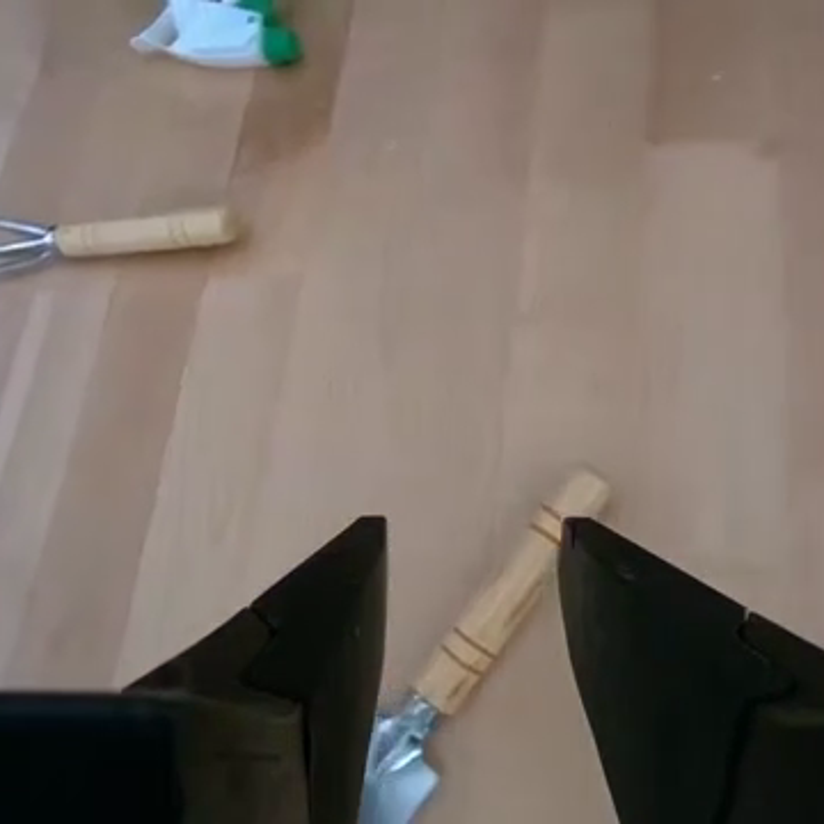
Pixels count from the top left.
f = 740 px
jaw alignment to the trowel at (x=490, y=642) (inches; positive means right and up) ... [+0.8, -4.0]
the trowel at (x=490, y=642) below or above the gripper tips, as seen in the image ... below
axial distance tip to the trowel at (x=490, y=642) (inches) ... 4.5
